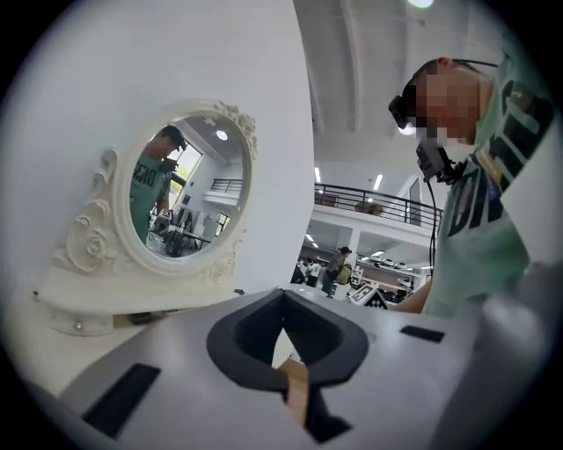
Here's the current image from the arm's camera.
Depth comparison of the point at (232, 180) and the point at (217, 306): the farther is the point at (232, 180).
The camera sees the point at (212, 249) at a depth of 54.1cm.
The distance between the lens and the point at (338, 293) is 304.1cm.
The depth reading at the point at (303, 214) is 178.5cm.
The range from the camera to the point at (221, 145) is 48.3cm.
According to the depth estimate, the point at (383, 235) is 311.8cm from the camera.
